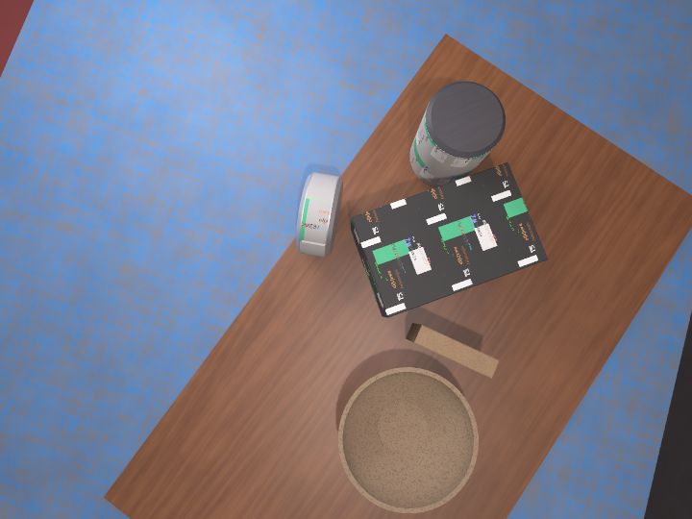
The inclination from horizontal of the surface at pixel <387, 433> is 0 degrees.
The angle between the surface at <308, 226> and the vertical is 61 degrees.
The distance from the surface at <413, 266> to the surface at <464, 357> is 4 in.
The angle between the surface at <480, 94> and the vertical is 90 degrees.
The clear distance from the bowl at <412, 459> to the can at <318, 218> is 5 in.
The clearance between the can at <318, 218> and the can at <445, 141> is 3 in.
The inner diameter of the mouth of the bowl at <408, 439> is 5 in.
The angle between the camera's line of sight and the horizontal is 83 degrees.
